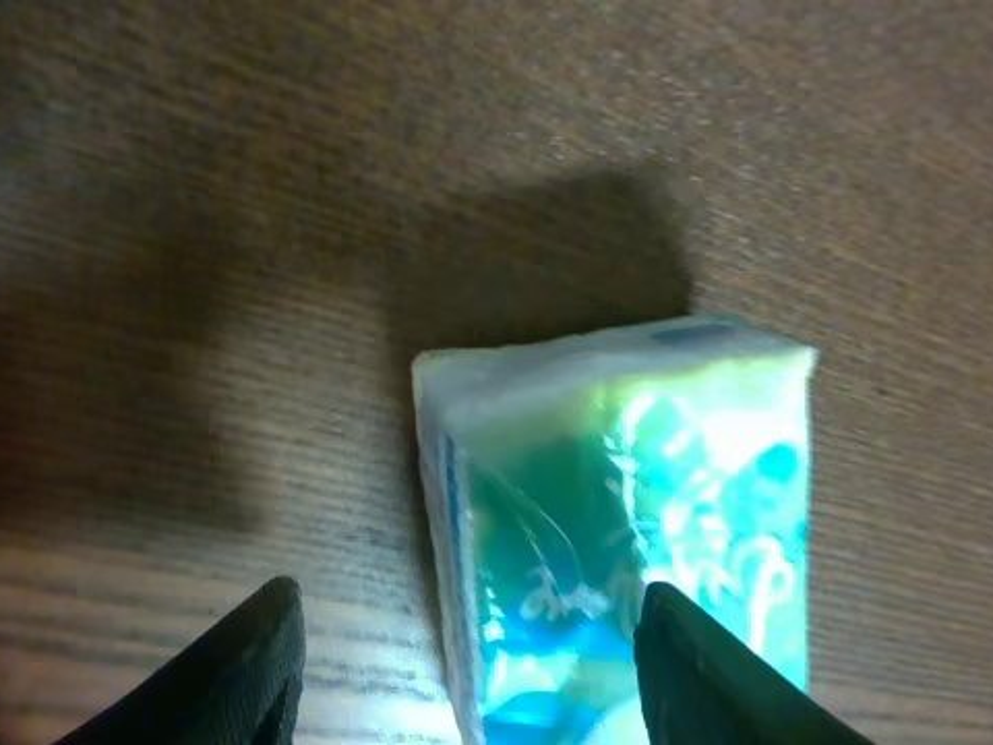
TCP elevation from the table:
2.3 cm.
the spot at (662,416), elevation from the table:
3.1 cm.
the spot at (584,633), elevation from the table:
3.3 cm.
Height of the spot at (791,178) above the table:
0.0 cm.
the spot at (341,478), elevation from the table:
0.0 cm.
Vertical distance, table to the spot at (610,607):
3.3 cm.
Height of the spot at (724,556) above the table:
3.2 cm.
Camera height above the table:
10.2 cm.
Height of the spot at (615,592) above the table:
3.3 cm.
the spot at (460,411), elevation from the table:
2.7 cm.
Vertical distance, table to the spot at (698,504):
3.2 cm.
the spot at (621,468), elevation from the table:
3.1 cm.
